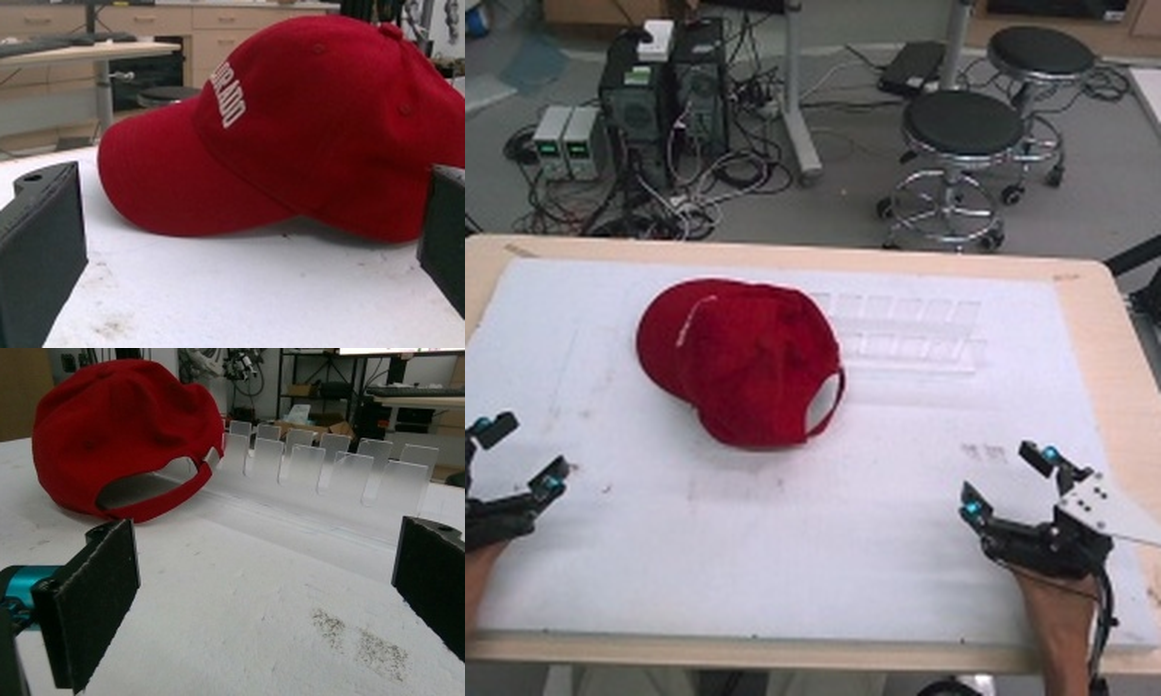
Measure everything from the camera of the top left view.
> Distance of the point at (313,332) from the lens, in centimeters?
about 19.4 centimeters
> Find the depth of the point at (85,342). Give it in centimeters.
about 18.1 centimeters
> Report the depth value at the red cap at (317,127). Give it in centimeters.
about 24.4 centimeters
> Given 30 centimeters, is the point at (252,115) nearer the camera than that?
yep
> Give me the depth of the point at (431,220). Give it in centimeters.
about 10.2 centimeters
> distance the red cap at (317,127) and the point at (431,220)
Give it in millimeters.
about 147 millimeters
